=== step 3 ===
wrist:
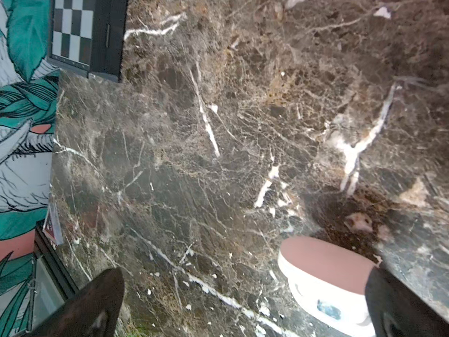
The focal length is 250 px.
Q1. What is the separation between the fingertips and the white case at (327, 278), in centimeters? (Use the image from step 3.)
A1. I'd put it at 5.4 centimetres.

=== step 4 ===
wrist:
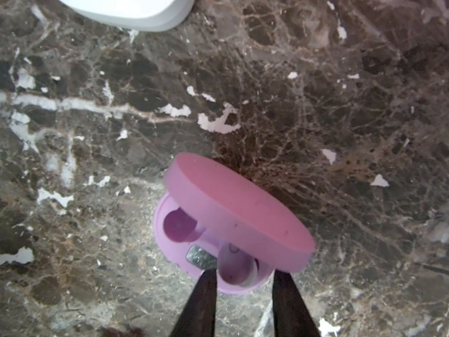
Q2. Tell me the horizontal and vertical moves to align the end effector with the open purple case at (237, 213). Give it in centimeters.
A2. Approximately 0.1 centimetres to the left and 3.6 centimetres up.

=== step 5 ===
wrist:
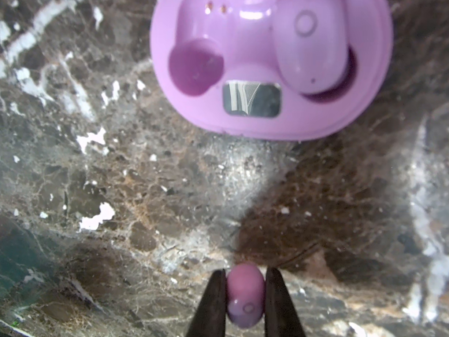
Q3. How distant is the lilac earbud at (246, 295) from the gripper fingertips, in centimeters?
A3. Something like 1.0 centimetres.

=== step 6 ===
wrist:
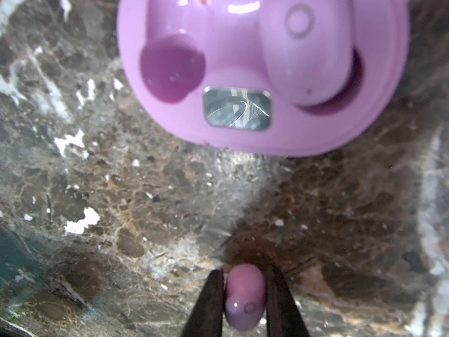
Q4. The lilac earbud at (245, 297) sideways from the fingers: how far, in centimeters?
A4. Should be 0.2 centimetres to the right.

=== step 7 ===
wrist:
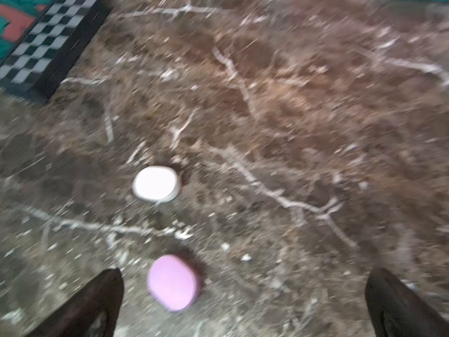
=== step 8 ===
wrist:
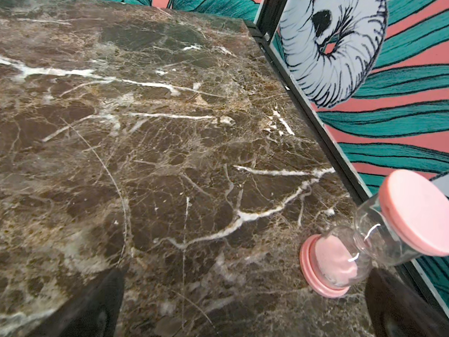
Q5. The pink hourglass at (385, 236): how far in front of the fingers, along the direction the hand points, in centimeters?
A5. 3.6 centimetres.

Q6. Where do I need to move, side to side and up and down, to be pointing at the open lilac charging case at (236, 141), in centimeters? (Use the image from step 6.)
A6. Move 0.1 centimetres to the left and 6.2 centimetres up.

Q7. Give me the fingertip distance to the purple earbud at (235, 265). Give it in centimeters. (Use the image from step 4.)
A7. Close to 1.1 centimetres.

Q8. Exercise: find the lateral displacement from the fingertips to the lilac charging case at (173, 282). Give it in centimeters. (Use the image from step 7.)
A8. 7.5 centimetres to the left, more or less.

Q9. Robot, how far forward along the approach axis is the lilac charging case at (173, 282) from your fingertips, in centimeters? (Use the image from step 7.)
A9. Looks like 11.9 centimetres.

